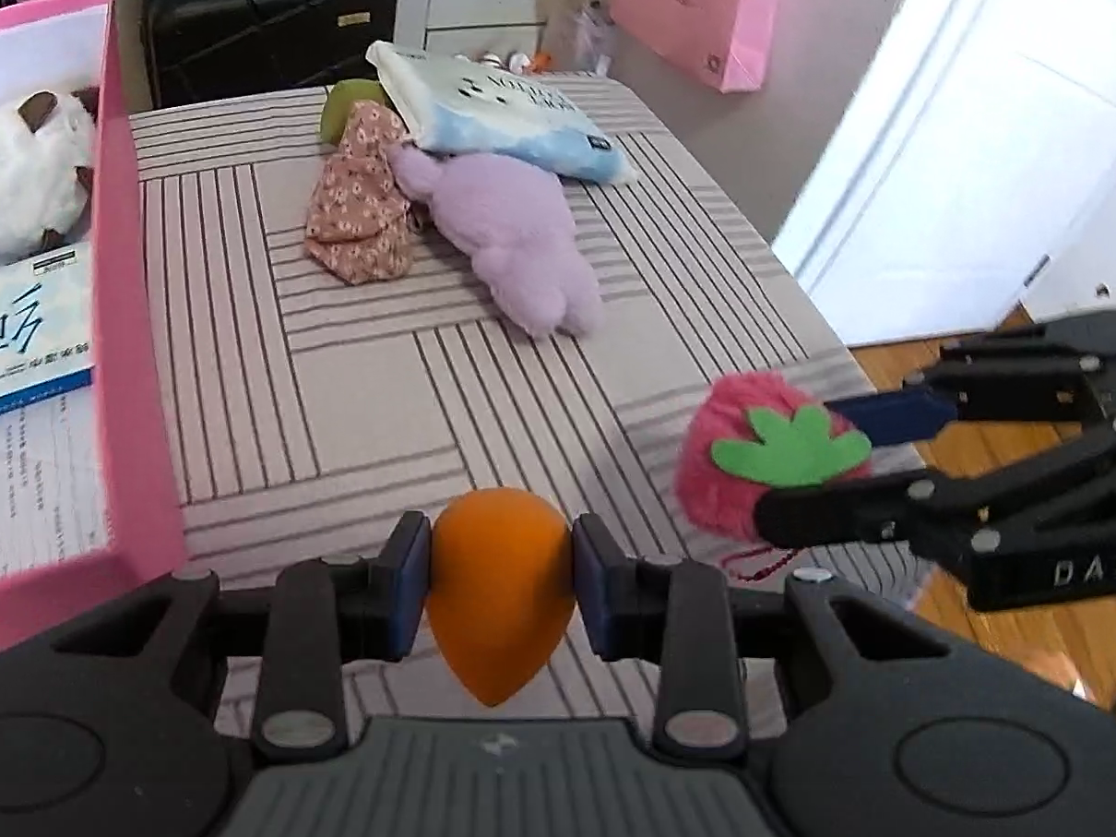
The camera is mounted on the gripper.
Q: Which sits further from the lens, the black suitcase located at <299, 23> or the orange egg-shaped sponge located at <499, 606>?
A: Comparing the black suitcase located at <299, 23> and the orange egg-shaped sponge located at <499, 606>, the more distant object is the black suitcase.
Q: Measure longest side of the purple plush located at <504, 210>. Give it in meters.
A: In real life, the purple plush located at <504, 210> is about 0.103 meters long.
